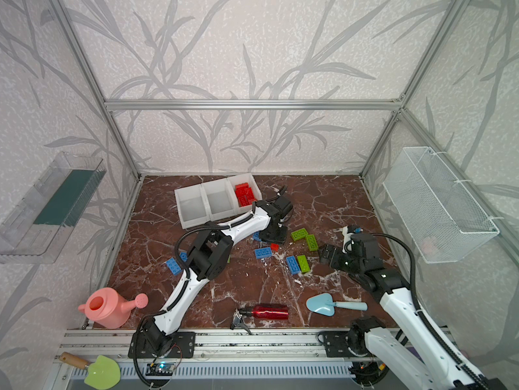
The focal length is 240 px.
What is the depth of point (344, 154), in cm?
118.7
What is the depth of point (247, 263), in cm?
93.0
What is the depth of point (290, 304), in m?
0.83
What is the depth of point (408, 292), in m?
0.53
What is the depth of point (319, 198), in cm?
114.0
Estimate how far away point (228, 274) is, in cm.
90.1
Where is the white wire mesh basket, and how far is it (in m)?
(436, 221), 0.802 m
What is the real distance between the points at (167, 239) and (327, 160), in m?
0.86
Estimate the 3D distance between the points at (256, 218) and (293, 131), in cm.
56.5
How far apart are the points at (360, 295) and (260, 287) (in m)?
0.35
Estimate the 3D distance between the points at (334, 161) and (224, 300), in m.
0.86
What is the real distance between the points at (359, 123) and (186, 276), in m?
0.95
